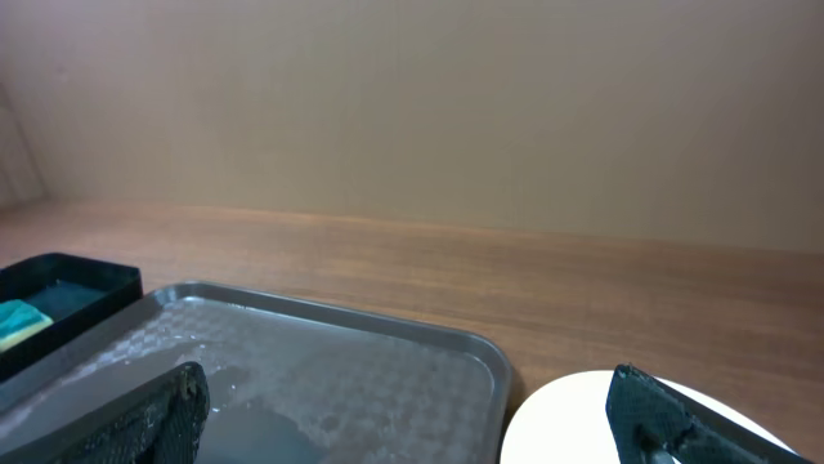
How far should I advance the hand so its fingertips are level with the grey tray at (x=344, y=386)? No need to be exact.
About 191 millimetres along the axis.
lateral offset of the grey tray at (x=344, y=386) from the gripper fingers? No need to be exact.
My estimate is 55 millimetres left.
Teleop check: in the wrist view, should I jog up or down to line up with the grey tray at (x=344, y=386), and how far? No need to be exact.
I'd say 192 millimetres down.
